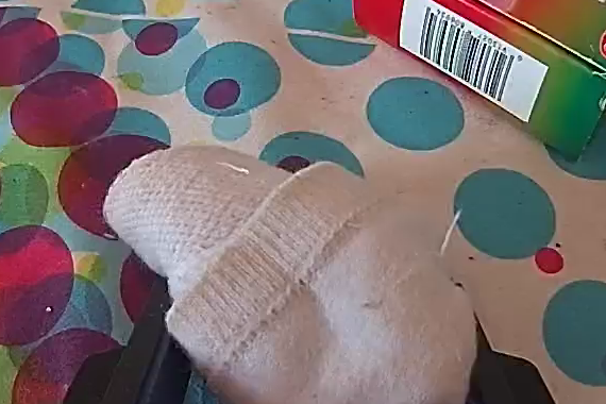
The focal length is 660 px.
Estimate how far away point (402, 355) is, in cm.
8.8
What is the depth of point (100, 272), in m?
0.13
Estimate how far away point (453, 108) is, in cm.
16.4
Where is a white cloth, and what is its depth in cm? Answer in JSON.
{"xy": [318, 307], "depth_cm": 9.4}
